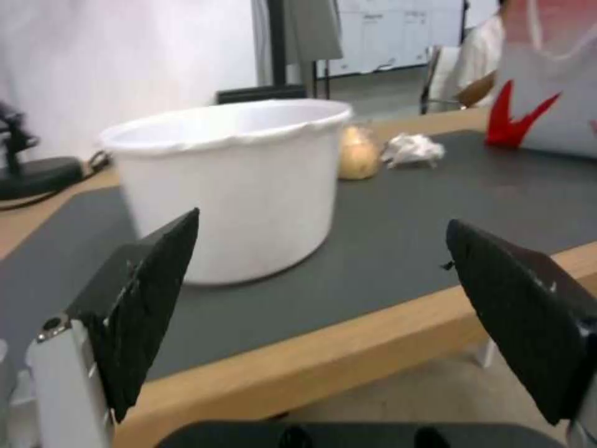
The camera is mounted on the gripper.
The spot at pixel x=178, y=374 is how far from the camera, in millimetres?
Around 180 mm.
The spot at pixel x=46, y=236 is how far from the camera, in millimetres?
Around 353 mm.
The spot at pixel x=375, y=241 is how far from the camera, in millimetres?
Around 291 mm.
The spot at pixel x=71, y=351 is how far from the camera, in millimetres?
Around 65 mm.
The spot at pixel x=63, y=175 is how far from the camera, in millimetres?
Around 528 mm.
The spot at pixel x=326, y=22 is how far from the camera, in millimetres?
Around 1726 mm.
